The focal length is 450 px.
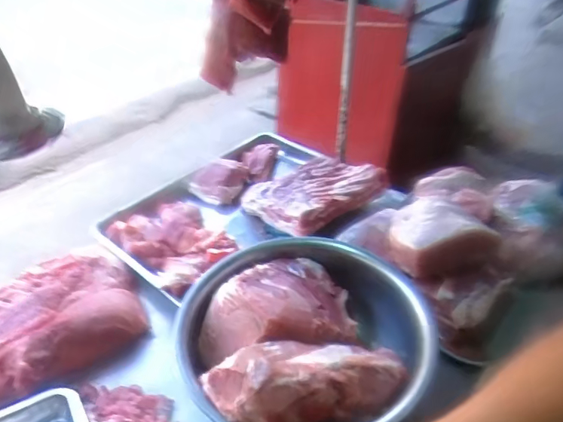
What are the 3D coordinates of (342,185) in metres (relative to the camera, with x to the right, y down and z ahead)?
(0.137, -0.057, 1.028)

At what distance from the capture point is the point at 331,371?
58.2 centimetres

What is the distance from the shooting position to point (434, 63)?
1935 millimetres

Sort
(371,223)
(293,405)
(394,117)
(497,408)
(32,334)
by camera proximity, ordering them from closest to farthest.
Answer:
(497,408) → (293,405) → (32,334) → (371,223) → (394,117)

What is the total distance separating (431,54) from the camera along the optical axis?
73.74 inches

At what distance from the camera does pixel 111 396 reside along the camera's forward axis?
69.8 cm

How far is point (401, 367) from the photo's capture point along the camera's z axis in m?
0.643

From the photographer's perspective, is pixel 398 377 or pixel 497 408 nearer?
pixel 497 408

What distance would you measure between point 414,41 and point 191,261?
131.1cm

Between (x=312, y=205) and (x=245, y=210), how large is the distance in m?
0.184

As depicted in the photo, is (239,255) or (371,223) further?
(371,223)

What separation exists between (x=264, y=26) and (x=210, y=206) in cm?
48.5

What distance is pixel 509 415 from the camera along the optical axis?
388 mm

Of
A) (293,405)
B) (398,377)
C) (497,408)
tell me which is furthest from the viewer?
(398,377)

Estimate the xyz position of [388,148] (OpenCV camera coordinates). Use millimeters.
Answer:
(515, -300, 2210)

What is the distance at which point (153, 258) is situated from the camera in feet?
3.111

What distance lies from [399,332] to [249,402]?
321 mm

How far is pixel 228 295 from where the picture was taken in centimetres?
69.3

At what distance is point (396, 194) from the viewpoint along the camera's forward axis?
1138 mm

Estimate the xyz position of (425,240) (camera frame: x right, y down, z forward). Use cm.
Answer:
(24.0, 5.0, 76.8)

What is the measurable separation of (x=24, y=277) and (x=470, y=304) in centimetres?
80.6

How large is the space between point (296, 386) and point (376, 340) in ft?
0.812

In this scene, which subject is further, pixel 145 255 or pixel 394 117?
pixel 394 117
